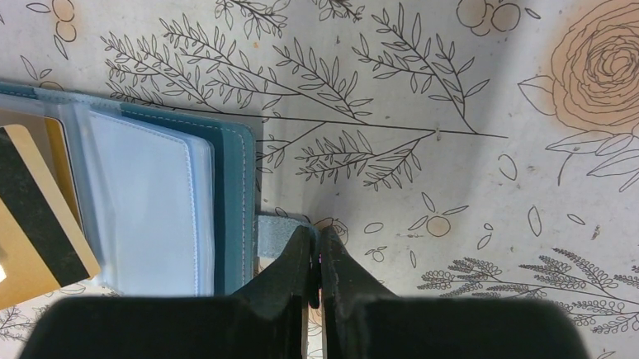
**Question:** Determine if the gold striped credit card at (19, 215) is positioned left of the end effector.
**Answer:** Yes.

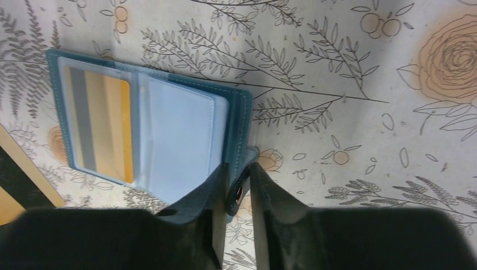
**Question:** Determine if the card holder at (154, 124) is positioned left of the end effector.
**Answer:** Yes.

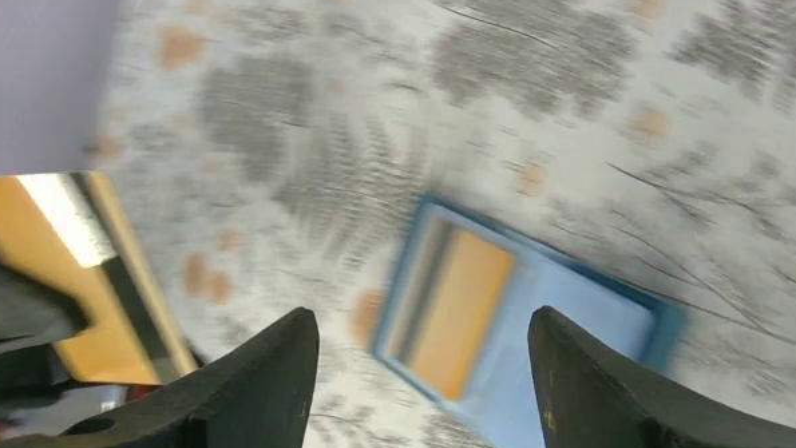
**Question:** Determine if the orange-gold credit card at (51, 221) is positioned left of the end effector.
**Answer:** Yes.

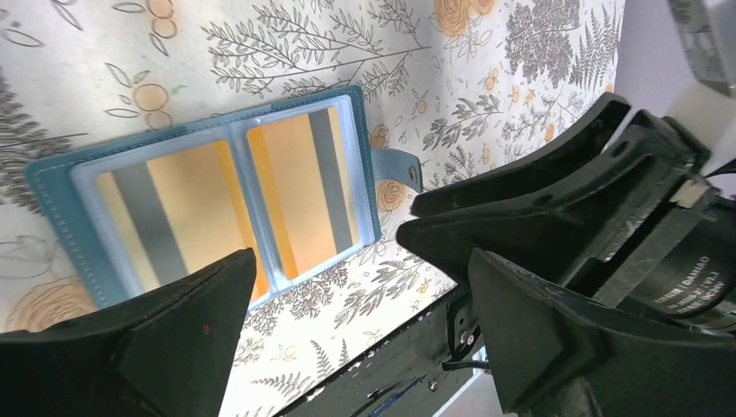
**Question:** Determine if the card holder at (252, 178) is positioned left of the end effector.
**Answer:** Yes.

